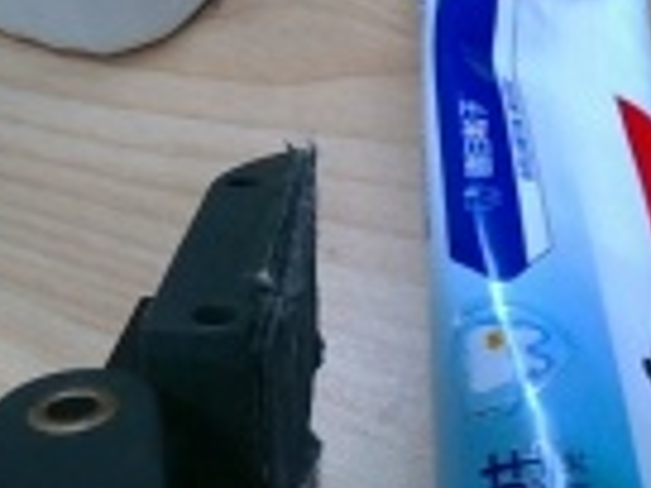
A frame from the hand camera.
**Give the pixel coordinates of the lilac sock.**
can't see any lilac sock

**What's the camera's distance to point <122, 184>?**
~20.2 cm

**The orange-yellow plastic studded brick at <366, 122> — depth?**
no orange-yellow plastic studded brick in view

**Depth-wise, which is further back, the tube at <538, 351> or point <356, 21>?**
point <356, 21>

